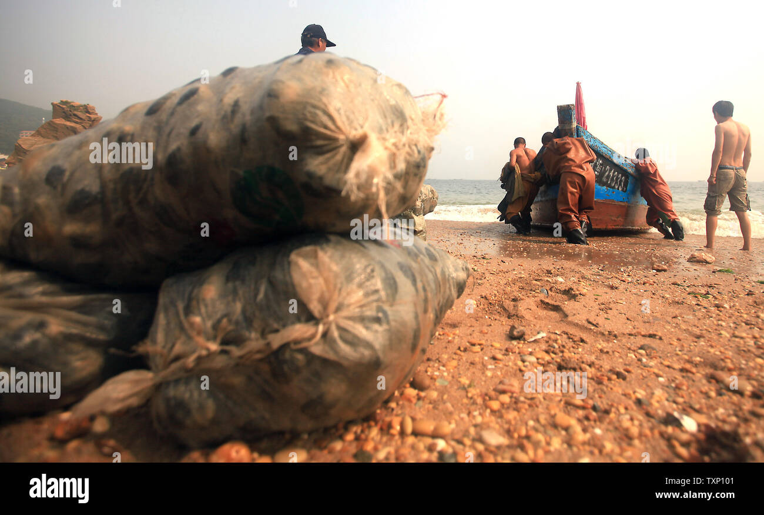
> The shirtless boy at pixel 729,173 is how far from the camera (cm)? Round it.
474 cm
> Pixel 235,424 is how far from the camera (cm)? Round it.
169 cm
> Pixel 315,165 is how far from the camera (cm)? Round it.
162 cm
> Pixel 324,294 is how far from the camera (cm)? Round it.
164 cm
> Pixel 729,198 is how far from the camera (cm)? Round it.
486 cm
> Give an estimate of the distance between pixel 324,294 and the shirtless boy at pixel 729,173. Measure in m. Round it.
5.09 m
